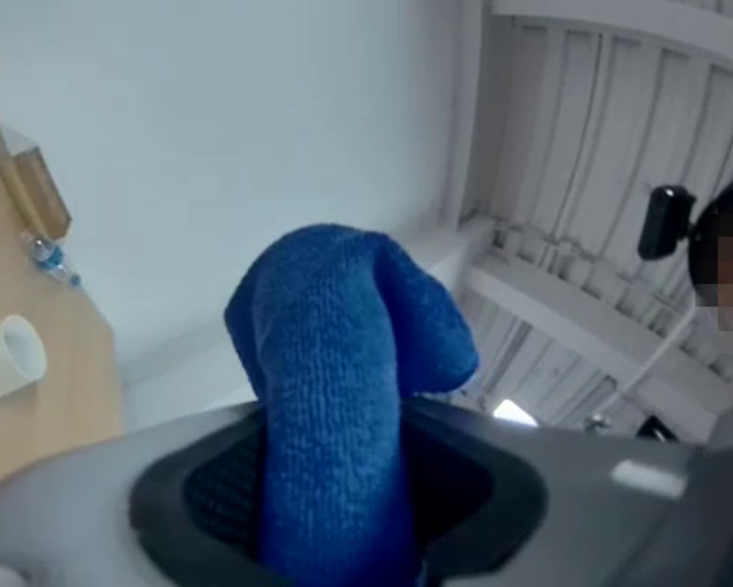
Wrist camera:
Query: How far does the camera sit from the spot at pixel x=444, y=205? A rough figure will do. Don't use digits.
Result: Sixty-seven inches
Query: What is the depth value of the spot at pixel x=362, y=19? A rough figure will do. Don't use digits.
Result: Twenty-nine inches
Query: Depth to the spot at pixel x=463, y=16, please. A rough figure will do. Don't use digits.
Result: Thirty-eight inches
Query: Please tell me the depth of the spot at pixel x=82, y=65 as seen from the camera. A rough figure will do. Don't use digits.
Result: Thirteen inches
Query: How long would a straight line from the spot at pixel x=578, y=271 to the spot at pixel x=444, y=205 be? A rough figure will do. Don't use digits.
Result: Thirty-nine inches
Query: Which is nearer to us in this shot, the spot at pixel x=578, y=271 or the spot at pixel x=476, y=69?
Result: The spot at pixel x=476, y=69
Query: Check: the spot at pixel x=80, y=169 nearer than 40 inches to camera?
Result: Yes
